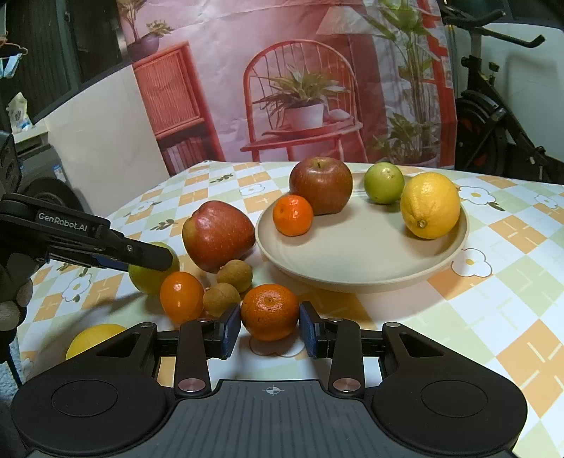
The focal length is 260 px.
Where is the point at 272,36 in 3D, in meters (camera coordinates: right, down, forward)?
(0.008, -0.697, 0.666)

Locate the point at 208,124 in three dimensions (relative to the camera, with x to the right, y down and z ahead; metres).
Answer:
(-0.208, -0.415, 0.806)

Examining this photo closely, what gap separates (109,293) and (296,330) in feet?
0.72

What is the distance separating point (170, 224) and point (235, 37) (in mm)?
713

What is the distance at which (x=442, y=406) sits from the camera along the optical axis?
0.133 feet

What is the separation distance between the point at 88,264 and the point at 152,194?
0.38m

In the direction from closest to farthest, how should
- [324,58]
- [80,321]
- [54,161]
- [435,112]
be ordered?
[80,321] → [324,58] → [435,112] → [54,161]

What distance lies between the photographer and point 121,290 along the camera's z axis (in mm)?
256

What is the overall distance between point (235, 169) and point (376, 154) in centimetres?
67.3

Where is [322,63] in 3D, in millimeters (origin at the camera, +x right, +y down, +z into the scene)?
(180, -633, 737)

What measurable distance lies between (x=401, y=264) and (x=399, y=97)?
3.145 ft

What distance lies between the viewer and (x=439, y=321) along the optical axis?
0.14 meters

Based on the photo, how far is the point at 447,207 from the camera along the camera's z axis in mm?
171

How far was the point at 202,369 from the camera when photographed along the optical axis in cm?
6.5

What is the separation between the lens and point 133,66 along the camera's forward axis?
64.2 cm

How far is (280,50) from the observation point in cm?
69.8

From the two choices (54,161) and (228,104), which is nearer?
(228,104)

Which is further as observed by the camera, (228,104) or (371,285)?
(228,104)

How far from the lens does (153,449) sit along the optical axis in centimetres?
3.5

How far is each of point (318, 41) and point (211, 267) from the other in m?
0.89

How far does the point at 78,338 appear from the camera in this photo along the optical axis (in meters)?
0.13

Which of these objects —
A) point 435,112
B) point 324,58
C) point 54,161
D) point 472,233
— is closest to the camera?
point 472,233

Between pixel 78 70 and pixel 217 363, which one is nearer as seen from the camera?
pixel 217 363
